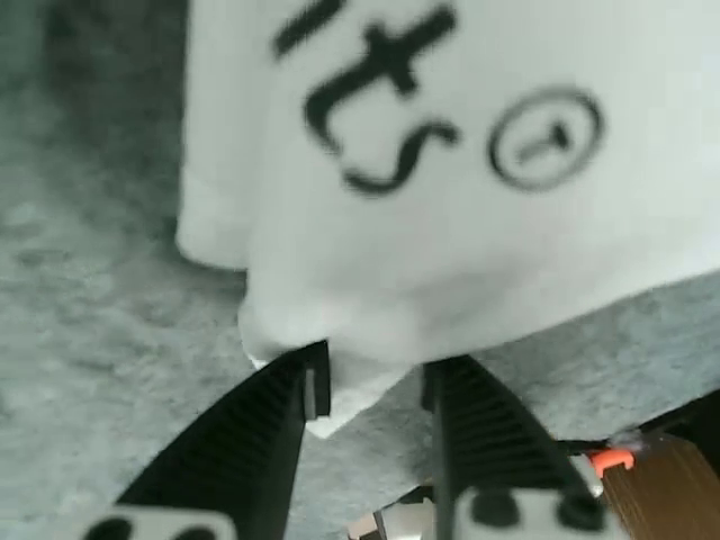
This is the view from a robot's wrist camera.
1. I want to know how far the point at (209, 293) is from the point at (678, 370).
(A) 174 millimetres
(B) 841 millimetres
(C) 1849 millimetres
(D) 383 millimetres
(A)
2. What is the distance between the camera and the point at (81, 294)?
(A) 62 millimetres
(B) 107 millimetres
(B)
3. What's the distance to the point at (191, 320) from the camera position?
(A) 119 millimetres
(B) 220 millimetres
(A)
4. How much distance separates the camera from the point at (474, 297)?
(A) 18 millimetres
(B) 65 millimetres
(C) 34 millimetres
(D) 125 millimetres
(D)
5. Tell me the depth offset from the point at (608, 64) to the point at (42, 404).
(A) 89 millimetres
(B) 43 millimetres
(B)
